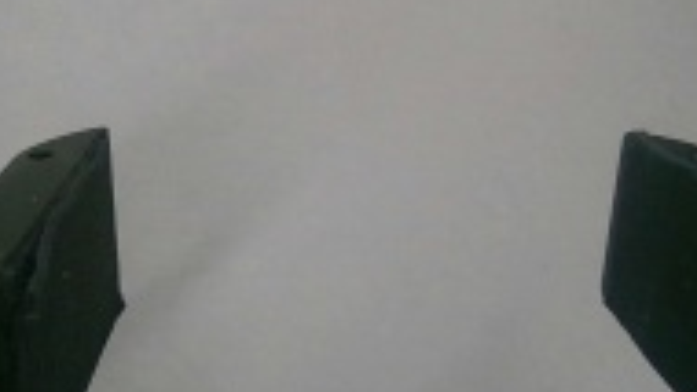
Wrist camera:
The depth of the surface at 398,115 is 7.8 inches.
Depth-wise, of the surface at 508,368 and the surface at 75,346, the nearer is the surface at 75,346.
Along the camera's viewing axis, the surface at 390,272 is 7.1 inches out.
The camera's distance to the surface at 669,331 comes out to 3.9 inches.
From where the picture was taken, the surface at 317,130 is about 7.3 inches away.
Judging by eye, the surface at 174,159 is 6.5 inches from the camera.
